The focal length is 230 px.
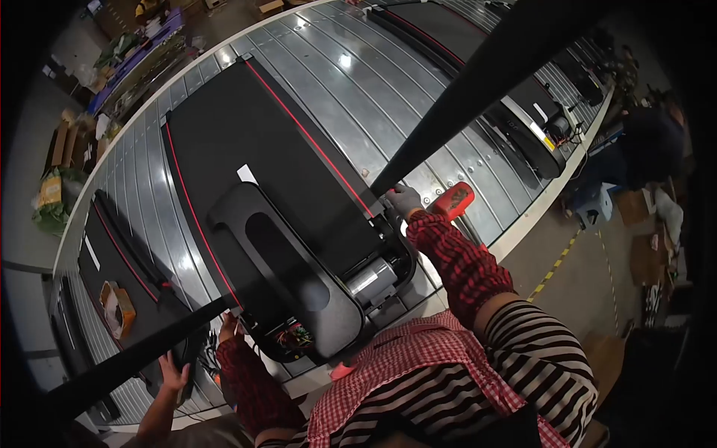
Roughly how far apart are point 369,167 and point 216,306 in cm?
58.5

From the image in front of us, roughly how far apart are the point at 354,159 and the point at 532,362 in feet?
2.12

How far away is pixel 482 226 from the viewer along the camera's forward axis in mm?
629

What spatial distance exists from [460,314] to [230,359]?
0.47 m

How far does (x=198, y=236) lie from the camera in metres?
0.55

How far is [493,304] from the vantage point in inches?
10.29

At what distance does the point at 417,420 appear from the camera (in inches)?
6.31

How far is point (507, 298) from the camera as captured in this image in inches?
10.11

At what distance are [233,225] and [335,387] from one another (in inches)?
17.15

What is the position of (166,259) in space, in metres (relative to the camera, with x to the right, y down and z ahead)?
(-0.677, 0.112, 0.624)

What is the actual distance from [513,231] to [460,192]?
10.60 inches

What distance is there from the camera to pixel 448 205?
0.57 meters

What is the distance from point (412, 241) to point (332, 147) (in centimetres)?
33.5

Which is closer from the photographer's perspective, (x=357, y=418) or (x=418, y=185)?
(x=357, y=418)

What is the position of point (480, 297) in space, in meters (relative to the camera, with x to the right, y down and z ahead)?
(0.187, 0.102, 0.289)

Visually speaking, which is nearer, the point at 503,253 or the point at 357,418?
the point at 357,418

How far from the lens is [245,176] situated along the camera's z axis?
57.2 centimetres

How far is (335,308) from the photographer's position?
47.9 centimetres

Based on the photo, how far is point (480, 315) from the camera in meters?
0.27

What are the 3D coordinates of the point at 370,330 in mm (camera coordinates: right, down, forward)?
(49, 281, 589)
